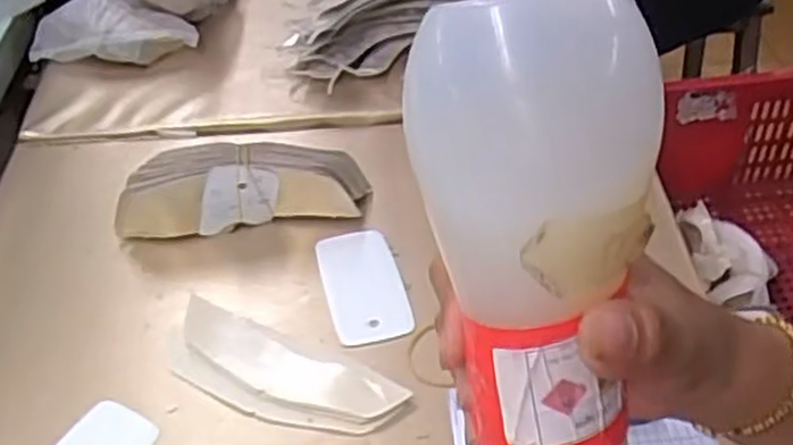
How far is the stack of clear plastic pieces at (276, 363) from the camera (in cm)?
52.0
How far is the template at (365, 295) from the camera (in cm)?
57.8
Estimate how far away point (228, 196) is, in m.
0.597
